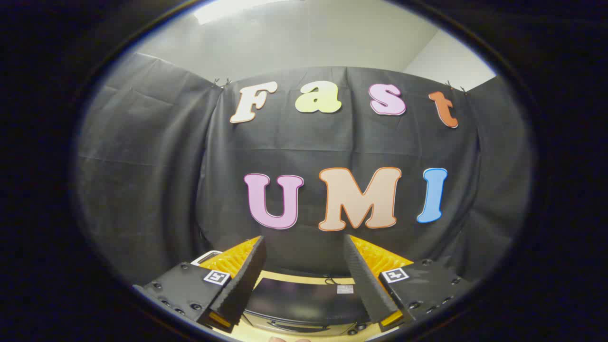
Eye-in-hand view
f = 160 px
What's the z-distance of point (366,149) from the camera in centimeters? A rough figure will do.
63 centimetres
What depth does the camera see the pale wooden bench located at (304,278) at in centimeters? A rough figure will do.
61 centimetres
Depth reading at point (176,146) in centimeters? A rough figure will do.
62 centimetres
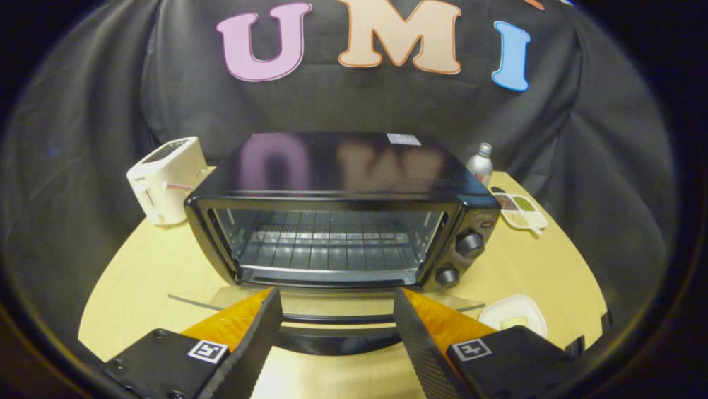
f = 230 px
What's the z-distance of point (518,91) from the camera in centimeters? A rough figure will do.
54 centimetres
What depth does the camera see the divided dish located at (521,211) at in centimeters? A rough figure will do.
49 centimetres
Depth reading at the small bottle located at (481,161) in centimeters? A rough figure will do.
43 centimetres
